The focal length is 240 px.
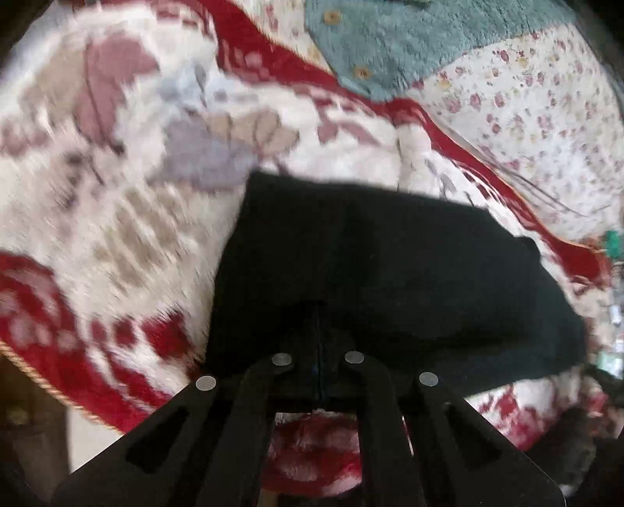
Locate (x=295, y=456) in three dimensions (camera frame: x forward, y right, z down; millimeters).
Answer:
(101, -8, 115)

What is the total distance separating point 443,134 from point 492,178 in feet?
0.398

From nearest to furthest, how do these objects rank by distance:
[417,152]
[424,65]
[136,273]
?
[136,273], [417,152], [424,65]

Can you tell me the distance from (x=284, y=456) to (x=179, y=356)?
0.271 ft

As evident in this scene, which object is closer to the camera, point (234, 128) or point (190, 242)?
point (190, 242)

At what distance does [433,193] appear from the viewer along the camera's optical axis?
0.175 meters

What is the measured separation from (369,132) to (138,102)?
0.776ft

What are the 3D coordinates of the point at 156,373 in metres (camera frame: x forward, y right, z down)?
(0.103, -0.086, 0.067)

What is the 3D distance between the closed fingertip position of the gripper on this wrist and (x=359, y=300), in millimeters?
30

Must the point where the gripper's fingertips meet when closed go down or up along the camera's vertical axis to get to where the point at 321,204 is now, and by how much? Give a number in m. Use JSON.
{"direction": "up", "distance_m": 0.065}

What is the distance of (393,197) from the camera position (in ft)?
0.501

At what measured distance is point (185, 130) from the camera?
6.77 inches

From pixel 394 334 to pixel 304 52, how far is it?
0.412 metres

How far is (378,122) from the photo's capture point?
0.802 feet

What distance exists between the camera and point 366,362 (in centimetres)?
7.3

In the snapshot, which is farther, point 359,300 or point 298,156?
point 298,156

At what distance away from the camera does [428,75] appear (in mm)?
276

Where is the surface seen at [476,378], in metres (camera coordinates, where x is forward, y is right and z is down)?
(0.115, 0.111, 0.082)

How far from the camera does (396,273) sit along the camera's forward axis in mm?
132

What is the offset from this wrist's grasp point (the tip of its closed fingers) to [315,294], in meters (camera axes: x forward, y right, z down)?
(-0.006, 0.004, -0.014)

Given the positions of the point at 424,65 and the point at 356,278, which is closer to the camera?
the point at 356,278

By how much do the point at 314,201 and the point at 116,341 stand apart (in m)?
0.153

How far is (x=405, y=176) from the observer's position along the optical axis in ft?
0.610

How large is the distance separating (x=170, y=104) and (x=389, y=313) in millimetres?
273

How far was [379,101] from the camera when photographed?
0.964 ft

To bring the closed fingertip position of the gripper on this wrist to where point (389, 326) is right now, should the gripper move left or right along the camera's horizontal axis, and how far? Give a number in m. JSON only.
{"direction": "right", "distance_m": 0.044}

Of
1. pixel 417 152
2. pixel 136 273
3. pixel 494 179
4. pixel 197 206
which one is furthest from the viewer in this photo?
pixel 494 179
